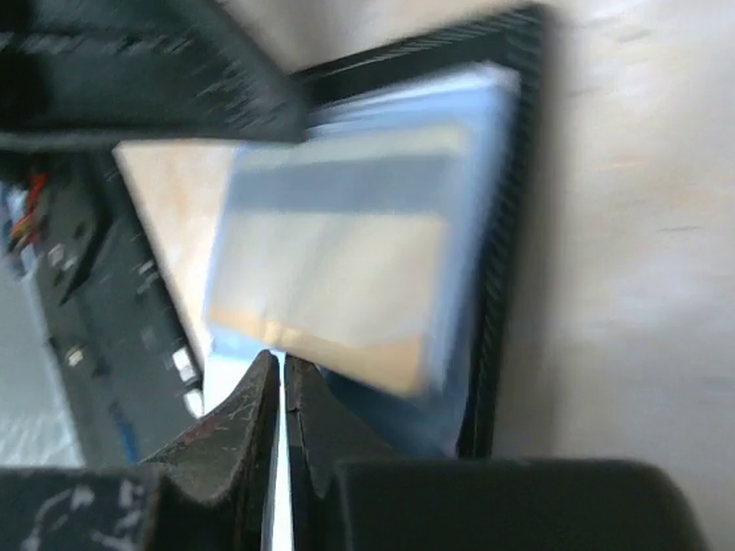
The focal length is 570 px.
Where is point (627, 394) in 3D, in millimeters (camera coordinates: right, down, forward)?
(47, 22, 109)

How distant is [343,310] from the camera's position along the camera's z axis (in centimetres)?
13.1

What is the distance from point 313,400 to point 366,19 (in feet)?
0.330

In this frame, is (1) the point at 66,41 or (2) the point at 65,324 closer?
(1) the point at 66,41

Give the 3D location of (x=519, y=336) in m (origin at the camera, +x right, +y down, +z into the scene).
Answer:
(0.031, 0.013, 0.123)

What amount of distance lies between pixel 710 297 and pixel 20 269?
36.5 cm

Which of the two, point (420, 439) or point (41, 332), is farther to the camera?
point (41, 332)

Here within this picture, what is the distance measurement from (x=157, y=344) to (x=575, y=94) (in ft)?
0.588

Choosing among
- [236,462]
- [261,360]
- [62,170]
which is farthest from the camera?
[62,170]

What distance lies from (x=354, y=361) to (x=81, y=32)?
100mm

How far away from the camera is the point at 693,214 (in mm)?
102

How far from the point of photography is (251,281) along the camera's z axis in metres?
0.159

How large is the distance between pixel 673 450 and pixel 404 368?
48mm

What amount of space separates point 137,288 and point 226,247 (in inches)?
3.35

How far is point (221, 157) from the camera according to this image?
0.640ft

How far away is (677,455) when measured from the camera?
10.4 cm

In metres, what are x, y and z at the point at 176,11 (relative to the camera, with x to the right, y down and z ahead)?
(-0.044, -0.061, 0.127)

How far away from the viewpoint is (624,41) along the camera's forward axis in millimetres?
108

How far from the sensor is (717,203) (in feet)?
0.327

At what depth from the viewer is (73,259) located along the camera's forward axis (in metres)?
0.263

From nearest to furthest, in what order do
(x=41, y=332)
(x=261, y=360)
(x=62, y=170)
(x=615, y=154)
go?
(x=615, y=154)
(x=261, y=360)
(x=62, y=170)
(x=41, y=332)

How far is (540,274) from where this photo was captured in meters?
0.120

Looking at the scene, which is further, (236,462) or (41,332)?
(41,332)
